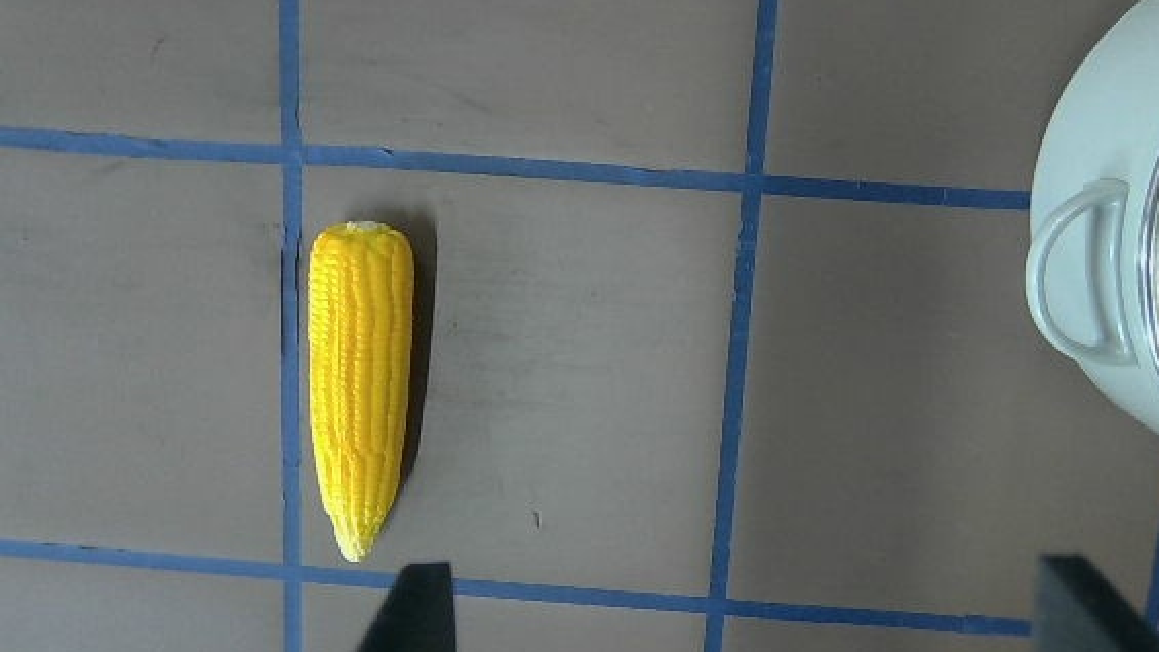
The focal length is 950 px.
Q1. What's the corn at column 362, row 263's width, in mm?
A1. 46

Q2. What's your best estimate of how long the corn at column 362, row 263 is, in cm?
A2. 17.8

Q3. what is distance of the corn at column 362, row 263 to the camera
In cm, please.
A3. 45.6

